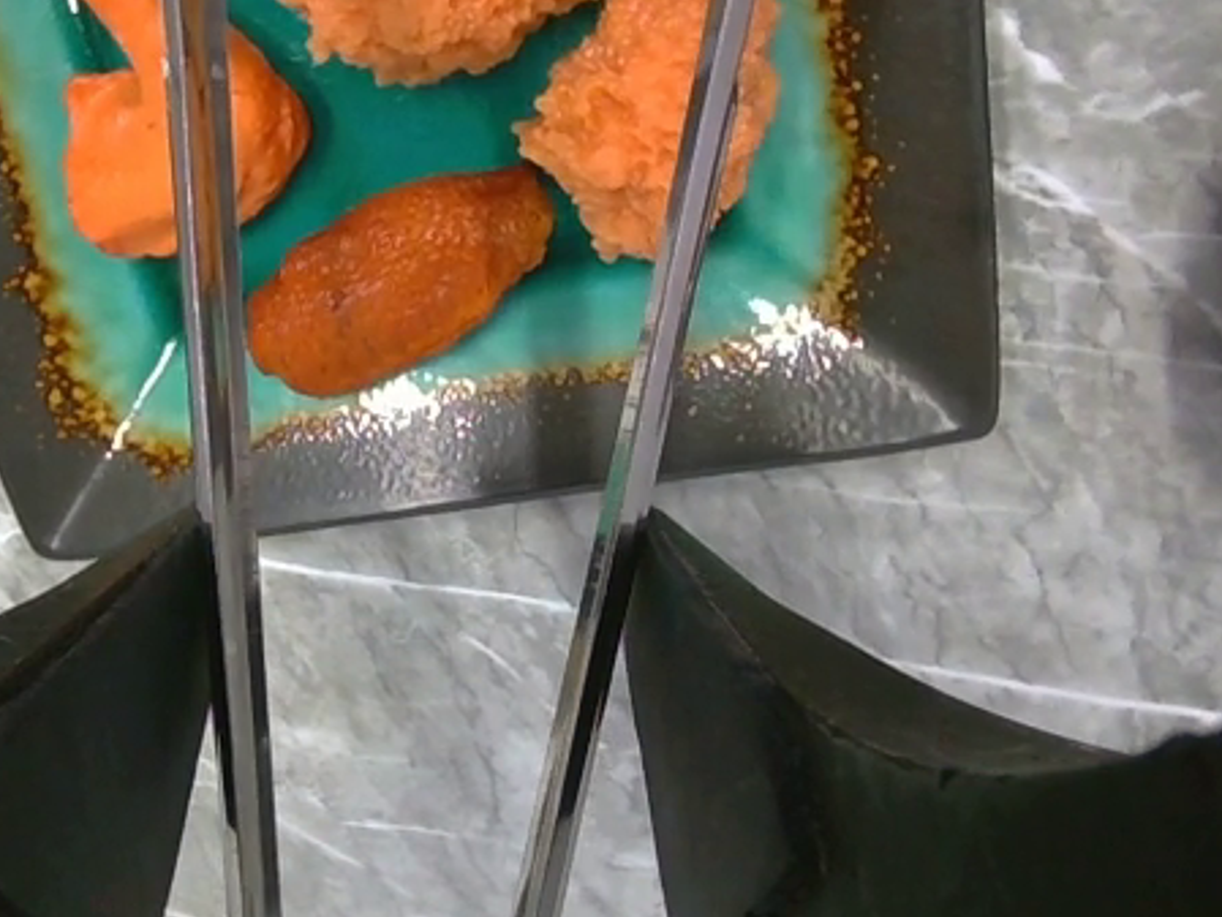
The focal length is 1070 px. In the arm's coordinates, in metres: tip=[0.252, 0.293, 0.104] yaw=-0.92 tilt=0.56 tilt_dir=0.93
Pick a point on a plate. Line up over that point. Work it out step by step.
Plate: at (839, 344)
Spot straight below the gripper: (498, 363)
Error right in the picture ≈ 0.065 m
Error up in the picture ≈ 0.008 m
Picture right, in the arm's axes = (cos(yaw), sin(yaw)) = (cos(-0.92), sin(-0.92)) = (0.606, -0.796)
Picture up, in the arm's axes = (-sin(yaw), cos(yaw)) = (0.796, 0.606)
Move = error right × picture right + error up × picture up = 0.065 × (0.606, -0.796) + 0.008 × (0.796, 0.606) = (0.046, -0.047) m
Target = tip + move = (0.252, 0.293) + (0.046, -0.047) = (0.298, 0.246) m
Length of the move = √(0.046² + (-0.047)²) = 0.066 m
Lined up to begin with (within 0.02 m)? 0.066 ≥ 0.02, so no
